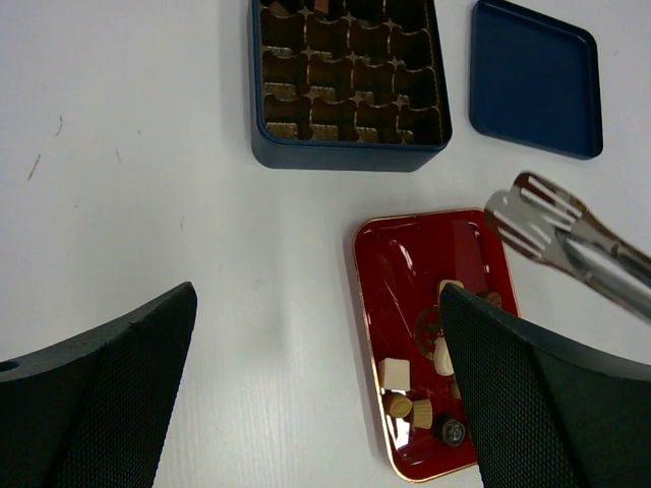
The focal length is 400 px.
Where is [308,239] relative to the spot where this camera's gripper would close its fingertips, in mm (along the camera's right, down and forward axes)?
(-13, -25, 228)

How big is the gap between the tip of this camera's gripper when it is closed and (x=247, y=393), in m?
0.225

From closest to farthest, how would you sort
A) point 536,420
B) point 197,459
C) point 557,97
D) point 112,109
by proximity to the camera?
point 536,420 < point 197,459 < point 112,109 < point 557,97

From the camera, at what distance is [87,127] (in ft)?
1.127

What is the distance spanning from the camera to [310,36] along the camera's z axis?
38.4cm

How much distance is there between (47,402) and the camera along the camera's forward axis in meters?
0.069

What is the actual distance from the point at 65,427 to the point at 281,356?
284 mm

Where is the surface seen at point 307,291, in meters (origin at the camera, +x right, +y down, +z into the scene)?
(-0.017, 0.041, 0.368)

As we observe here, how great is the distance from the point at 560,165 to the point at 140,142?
0.467m

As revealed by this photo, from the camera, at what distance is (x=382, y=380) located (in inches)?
13.69

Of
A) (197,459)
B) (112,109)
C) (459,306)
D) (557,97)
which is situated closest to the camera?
(459,306)

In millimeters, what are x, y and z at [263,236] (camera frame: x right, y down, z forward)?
(-57, -9, 367)

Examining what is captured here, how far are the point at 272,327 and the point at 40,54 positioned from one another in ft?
1.028

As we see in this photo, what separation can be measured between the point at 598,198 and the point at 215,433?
502 mm

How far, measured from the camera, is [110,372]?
0.293ft

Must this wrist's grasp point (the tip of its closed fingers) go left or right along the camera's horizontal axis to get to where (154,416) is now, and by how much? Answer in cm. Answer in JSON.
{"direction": "left", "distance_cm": 4.6}

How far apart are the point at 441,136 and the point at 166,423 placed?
0.344 metres

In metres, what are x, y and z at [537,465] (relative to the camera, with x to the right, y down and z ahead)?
(0.045, 0.047, 0.084)

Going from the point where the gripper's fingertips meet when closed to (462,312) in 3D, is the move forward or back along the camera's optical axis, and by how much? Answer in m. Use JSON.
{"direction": "back", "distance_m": 0.022}

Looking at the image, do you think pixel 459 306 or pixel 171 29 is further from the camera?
pixel 171 29

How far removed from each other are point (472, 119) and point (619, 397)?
443 millimetres

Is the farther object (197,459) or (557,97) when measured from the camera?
(557,97)

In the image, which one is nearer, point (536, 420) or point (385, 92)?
point (536, 420)

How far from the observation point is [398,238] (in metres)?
0.400

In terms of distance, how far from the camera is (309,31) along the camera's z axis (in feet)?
1.245

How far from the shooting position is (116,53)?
362 mm

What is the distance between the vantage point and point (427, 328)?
0.390 m
